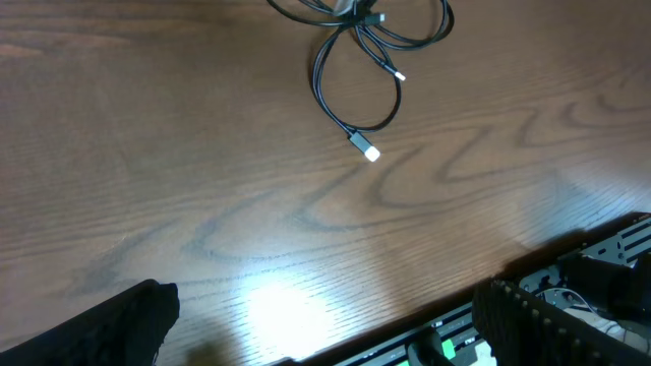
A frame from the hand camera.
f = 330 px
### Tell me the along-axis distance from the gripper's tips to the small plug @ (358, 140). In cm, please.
30.1 centimetres.

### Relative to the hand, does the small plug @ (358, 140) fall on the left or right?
Right.

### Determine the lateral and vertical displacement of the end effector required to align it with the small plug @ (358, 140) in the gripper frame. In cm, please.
Right by 3.6 centimetres, down by 5.4 centimetres.

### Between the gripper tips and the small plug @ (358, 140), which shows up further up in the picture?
The small plug @ (358, 140).

